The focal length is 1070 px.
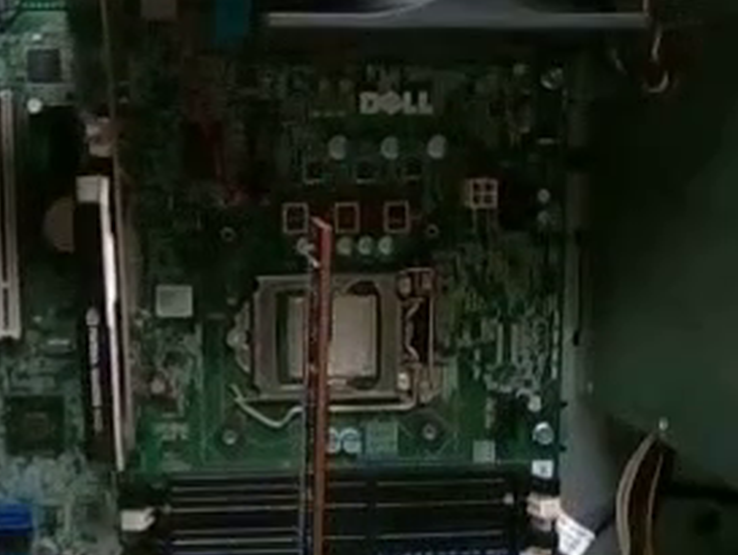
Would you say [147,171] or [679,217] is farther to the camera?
[147,171]

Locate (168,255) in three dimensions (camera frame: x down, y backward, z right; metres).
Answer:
(-0.008, -0.383, -0.073)

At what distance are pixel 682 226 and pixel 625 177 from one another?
0.046 meters

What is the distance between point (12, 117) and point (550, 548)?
0.248m

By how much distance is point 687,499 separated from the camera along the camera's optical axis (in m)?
0.437

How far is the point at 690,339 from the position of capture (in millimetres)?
331

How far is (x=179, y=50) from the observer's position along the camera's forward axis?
378 millimetres

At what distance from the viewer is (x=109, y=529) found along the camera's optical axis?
387mm

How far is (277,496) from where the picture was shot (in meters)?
0.392

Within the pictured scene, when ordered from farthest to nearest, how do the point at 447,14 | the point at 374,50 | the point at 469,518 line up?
the point at 469,518
the point at 374,50
the point at 447,14

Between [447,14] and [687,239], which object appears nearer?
[447,14]

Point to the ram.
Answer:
(314, 437)

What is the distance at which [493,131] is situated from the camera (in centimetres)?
40.0

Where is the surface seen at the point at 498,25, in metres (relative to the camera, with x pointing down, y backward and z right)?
(-0.057, -0.253, 0.029)

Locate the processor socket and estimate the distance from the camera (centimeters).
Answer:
(377,334), 39.5 centimeters

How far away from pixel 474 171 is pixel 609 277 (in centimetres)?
6.1

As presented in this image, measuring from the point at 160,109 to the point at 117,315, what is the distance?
9.7 cm

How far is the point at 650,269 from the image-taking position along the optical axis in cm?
36.0

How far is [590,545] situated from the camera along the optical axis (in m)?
0.434
